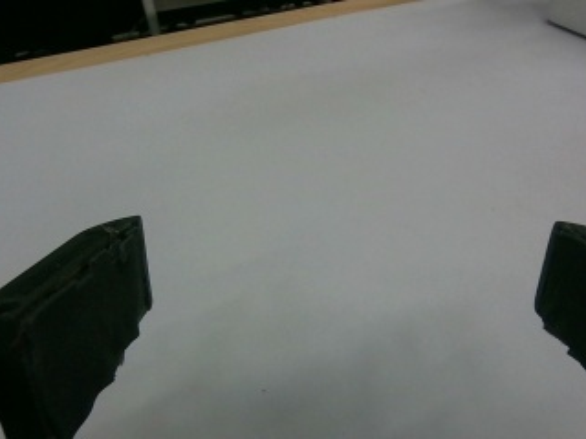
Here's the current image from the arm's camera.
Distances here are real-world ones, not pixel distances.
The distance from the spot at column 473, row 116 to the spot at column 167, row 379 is 259mm.
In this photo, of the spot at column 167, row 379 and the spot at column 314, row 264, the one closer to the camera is the spot at column 167, row 379.
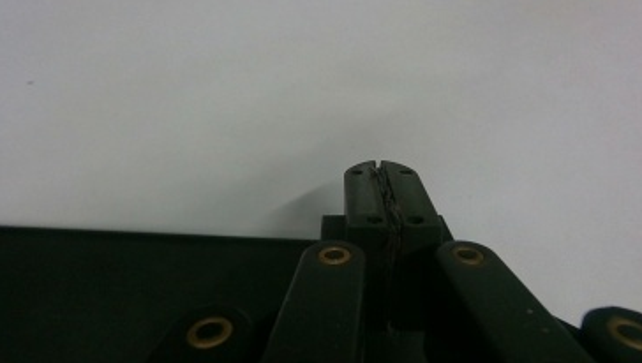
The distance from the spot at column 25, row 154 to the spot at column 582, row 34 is 222mm.
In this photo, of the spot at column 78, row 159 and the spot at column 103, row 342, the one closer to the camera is the spot at column 103, row 342.
